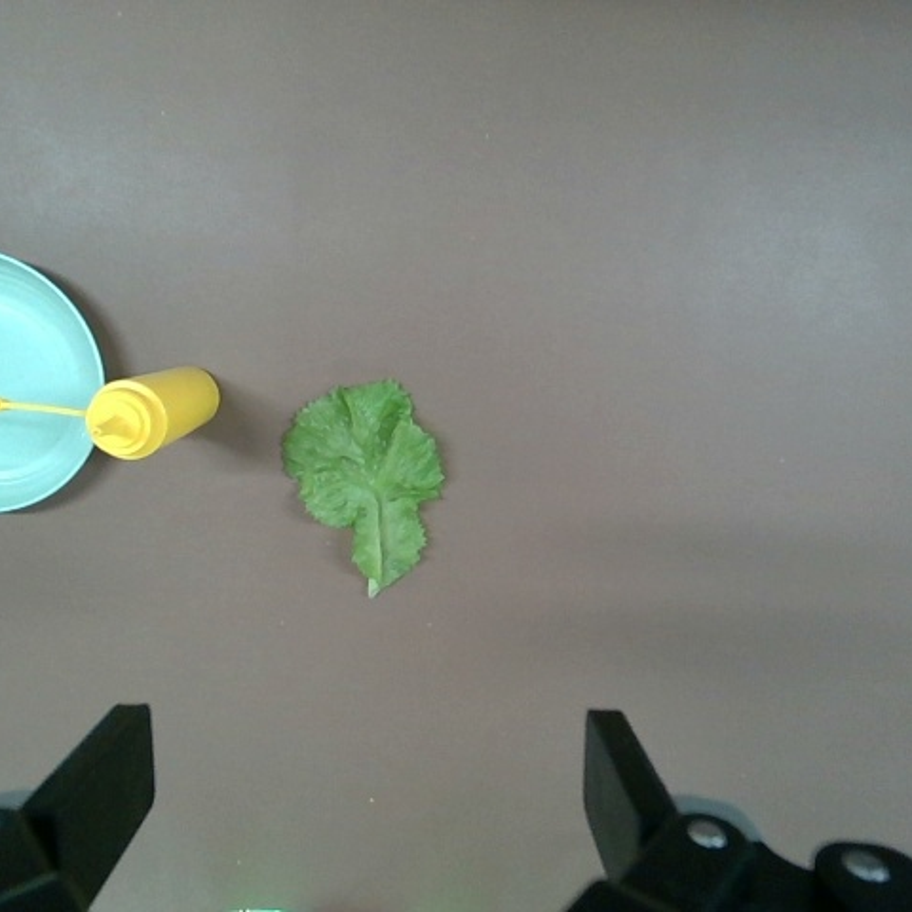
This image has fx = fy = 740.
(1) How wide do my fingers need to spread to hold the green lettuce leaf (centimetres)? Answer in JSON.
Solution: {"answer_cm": 10.9}
